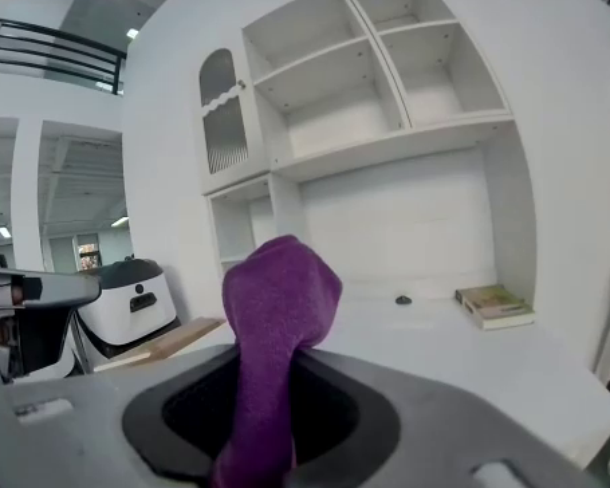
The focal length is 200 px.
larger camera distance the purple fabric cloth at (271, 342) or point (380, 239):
point (380, 239)
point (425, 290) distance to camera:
681 mm
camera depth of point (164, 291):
985 mm
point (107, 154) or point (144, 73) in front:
point (144, 73)
